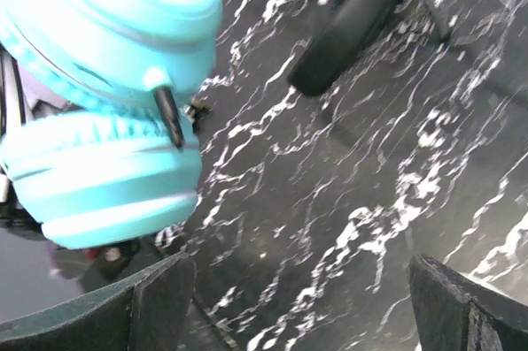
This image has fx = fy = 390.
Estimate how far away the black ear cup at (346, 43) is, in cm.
33.7
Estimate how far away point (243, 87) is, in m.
0.532
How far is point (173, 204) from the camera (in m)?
0.168
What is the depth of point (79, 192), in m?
0.147
